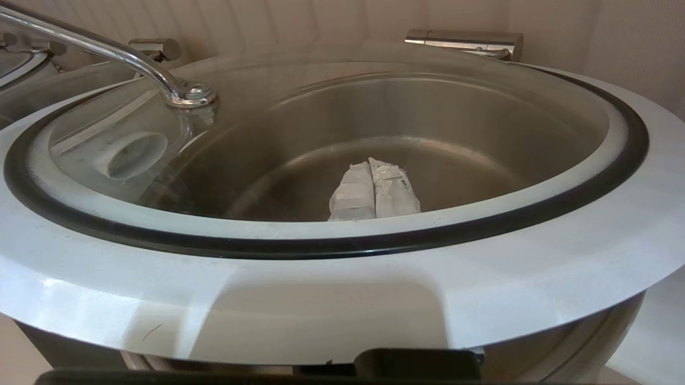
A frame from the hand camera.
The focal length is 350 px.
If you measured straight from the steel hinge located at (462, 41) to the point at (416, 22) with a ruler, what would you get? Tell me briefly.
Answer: About 2.3 inches, straight-line.
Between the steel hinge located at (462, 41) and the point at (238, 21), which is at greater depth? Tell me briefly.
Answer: It's the point at (238, 21).
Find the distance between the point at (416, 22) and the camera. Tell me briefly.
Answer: Approximately 14.5 inches.
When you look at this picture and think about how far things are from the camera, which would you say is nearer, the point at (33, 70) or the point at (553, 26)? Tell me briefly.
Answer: The point at (553, 26) is in front.
